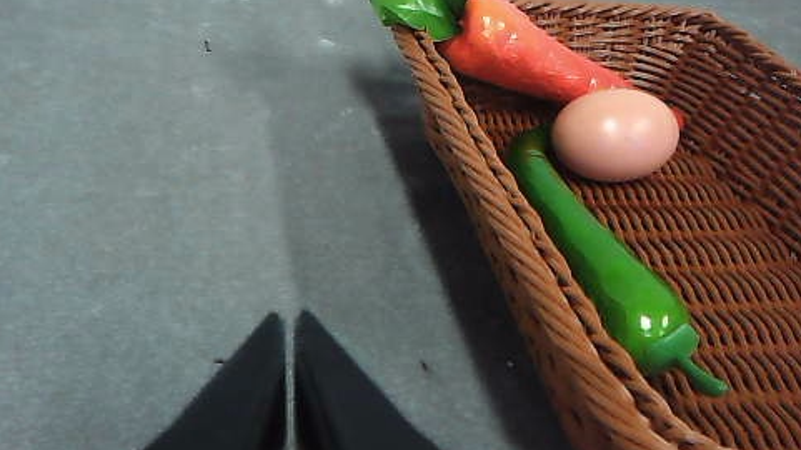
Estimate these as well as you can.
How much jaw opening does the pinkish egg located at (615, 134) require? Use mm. 56mm
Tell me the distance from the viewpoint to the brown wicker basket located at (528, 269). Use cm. 23.3cm
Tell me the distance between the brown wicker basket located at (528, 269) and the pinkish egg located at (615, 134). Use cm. 14.2cm
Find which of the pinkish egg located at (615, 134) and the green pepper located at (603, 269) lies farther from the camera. the pinkish egg
